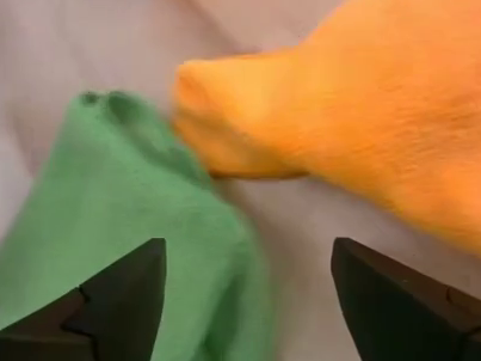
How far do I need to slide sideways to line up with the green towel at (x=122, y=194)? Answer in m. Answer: 0.058 metres left
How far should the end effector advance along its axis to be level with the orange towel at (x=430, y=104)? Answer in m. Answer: 0.011 metres
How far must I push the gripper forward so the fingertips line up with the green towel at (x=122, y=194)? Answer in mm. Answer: 80 millimetres
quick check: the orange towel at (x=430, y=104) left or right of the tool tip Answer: right
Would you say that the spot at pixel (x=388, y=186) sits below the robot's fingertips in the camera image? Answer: no
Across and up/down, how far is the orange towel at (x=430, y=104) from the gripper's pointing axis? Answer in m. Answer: 0.047 metres right; 0.040 metres up
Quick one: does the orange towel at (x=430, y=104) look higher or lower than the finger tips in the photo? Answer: higher
